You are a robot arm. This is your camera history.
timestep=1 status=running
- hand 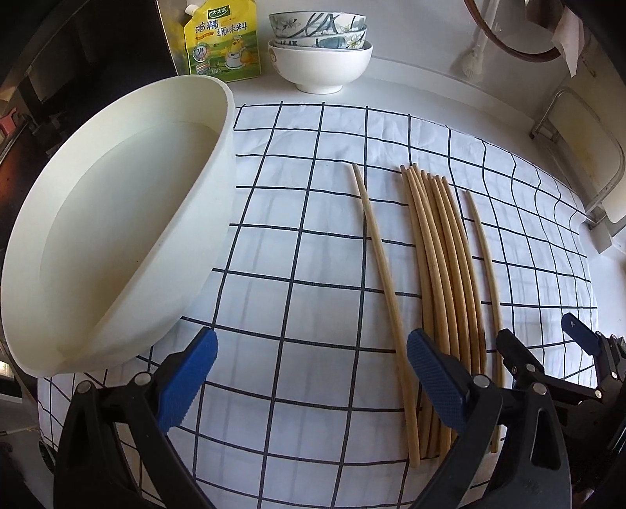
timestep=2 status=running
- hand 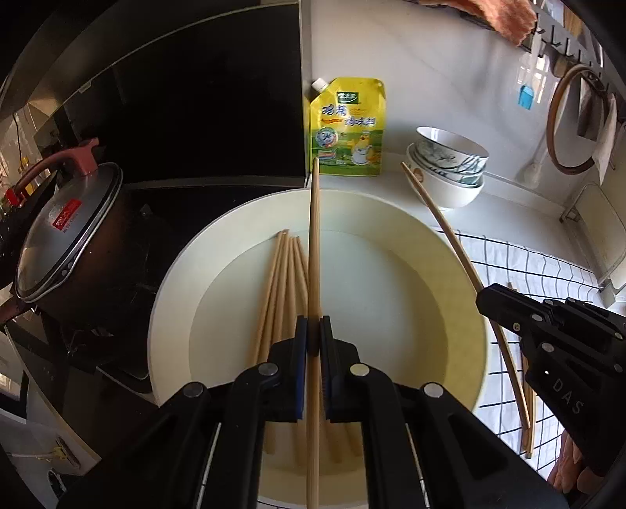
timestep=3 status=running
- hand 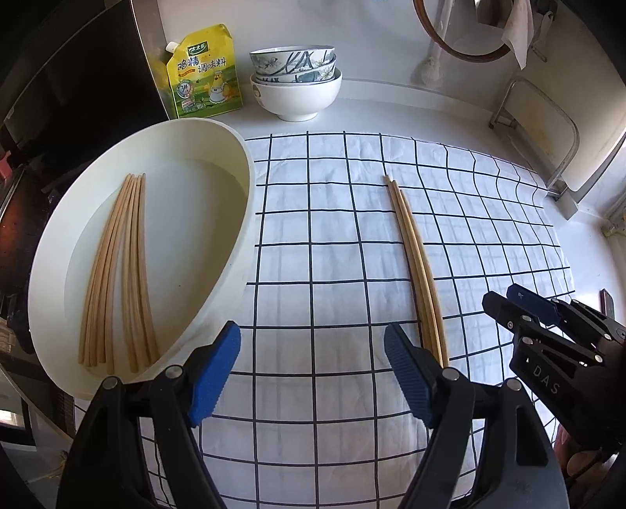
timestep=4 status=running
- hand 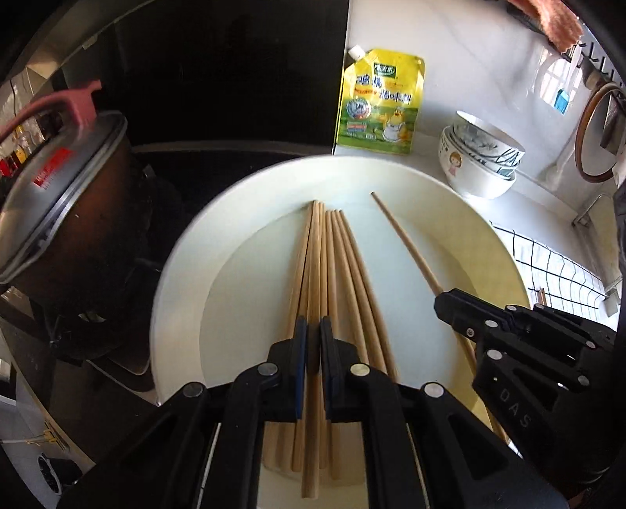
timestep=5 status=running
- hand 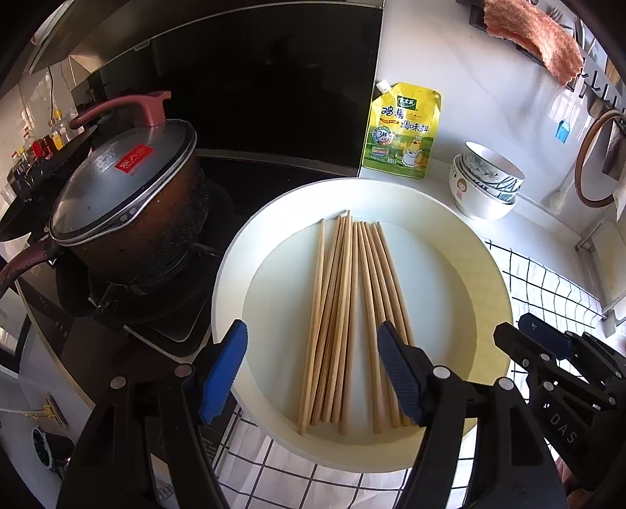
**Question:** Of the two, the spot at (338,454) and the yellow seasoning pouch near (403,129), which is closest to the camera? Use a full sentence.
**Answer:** Comparing the spot at (338,454) with the yellow seasoning pouch near (403,129), the nearer to the camera is the spot at (338,454).

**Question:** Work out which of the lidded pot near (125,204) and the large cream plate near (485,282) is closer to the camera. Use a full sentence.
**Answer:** Between the lidded pot near (125,204) and the large cream plate near (485,282), the lens is nearest to the lidded pot.

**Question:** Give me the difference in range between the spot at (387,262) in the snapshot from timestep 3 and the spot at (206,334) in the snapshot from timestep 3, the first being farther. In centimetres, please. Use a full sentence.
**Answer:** The spot at (387,262) in the snapshot from timestep 3 is more remote from the camera than the spot at (206,334) in the snapshot from timestep 3 by 8.9 cm.

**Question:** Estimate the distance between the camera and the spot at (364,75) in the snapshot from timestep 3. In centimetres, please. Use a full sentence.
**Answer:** Seen from the camera, the spot at (364,75) in the snapshot from timestep 3 lies at a depth of 33.0 cm.

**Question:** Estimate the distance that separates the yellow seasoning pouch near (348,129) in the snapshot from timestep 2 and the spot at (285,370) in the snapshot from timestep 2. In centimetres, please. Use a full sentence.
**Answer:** From the yellow seasoning pouch near (348,129) in the snapshot from timestep 2 to the spot at (285,370) in the snapshot from timestep 2 it is 37.9 cm.

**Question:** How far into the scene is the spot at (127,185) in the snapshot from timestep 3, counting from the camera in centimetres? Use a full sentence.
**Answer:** From where the picture was taken, the spot at (127,185) in the snapshot from timestep 3 is about 22.7 cm away.

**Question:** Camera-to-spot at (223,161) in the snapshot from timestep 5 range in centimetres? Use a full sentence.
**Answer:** From the look of it, the spot at (223,161) in the snapshot from timestep 5 is 41.9 cm from the camera.

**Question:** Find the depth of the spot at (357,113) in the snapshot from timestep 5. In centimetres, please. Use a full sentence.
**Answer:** The spot at (357,113) in the snapshot from timestep 5 lies at roughly 30.5 cm from the camera.

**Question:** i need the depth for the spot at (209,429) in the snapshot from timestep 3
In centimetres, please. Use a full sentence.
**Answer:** Along the camera's viewing axis, the spot at (209,429) in the snapshot from timestep 3 is 14.5 cm out.

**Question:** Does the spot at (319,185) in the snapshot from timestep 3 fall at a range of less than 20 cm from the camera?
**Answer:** No

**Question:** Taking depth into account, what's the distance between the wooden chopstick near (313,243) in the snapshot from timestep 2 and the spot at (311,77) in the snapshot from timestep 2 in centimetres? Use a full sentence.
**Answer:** The distance from the wooden chopstick near (313,243) in the snapshot from timestep 2 to the spot at (311,77) in the snapshot from timestep 2 is 31.0 cm.

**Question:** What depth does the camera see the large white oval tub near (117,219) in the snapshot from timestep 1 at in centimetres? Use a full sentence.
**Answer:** The large white oval tub near (117,219) in the snapshot from timestep 1 is at a depth of 15.2 cm.

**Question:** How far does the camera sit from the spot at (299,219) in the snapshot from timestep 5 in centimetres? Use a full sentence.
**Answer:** From the look of it, the spot at (299,219) in the snapshot from timestep 5 is 27.5 cm from the camera.

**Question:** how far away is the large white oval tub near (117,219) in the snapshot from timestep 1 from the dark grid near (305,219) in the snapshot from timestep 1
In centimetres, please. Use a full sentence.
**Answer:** The 3D distance between the dark grid near (305,219) in the snapshot from timestep 1 and the large white oval tub near (117,219) in the snapshot from timestep 1 comes to 16.4 cm.

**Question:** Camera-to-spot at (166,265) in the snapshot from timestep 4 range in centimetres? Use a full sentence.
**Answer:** The camera is separated from the spot at (166,265) in the snapshot from timestep 4 by 13.9 cm.

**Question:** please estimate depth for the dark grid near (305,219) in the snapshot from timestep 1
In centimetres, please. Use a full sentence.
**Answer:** The dark grid near (305,219) in the snapshot from timestep 1 has a depth from the camera of 17.7 cm.

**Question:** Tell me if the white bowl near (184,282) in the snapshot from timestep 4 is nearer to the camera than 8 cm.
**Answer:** No

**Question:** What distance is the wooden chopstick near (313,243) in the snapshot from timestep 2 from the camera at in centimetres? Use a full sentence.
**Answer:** Seen from the camera, the wooden chopstick near (313,243) in the snapshot from timestep 2 lies at a depth of 15.8 cm.

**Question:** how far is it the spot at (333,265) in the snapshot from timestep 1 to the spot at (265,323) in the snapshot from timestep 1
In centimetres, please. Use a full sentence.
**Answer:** The 3D distance between the spot at (333,265) in the snapshot from timestep 1 and the spot at (265,323) in the snapshot from timestep 1 comes to 6.0 cm.

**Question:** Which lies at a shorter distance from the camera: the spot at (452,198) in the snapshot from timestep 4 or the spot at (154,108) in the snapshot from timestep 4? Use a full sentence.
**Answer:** Comparing how far the spot at (452,198) in the snapshot from timestep 4 and the spot at (154,108) in the snapshot from timestep 4 are from the camera, the nearer is the spot at (452,198) in the snapshot from timestep 4.

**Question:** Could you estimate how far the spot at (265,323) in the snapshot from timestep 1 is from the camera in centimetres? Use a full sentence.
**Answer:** From the lens, the spot at (265,323) in the snapshot from timestep 1 is about 14.5 cm away.

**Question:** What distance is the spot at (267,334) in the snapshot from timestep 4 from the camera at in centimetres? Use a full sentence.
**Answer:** The spot at (267,334) in the snapshot from timestep 4 sits 17.6 cm from the camera.

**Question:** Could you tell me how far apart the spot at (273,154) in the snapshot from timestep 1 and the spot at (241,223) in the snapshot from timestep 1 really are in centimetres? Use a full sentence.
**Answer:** The vector from the spot at (273,154) in the snapshot from timestep 1 to the spot at (241,223) in the snapshot from timestep 1 has a length of 7.8 cm.

